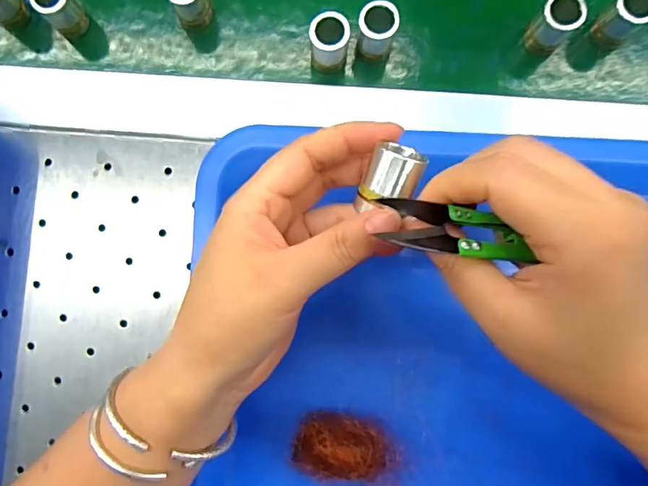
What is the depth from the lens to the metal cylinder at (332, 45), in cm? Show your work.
Edges: (329, 10), (329, 72)
Actual size parallel to the image plane: about 3.8 cm
Size in the image = 72 - 10 = 62 px
Focal length: about 470 px
Distance from the camera = focal length * actual size / size in the image = 470 * 3.8 / 62 = 28.8 cm
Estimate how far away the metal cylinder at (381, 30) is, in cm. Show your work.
Edges: (378, 0), (378, 61)
Actual size parallel to the image plane: about 3.8 cm
Size in the image = 61 - 0 = 61 px
Distance from the camera = focal length * actual size / size in the image = 470 * 3.8 / 61 = 29.3 cm
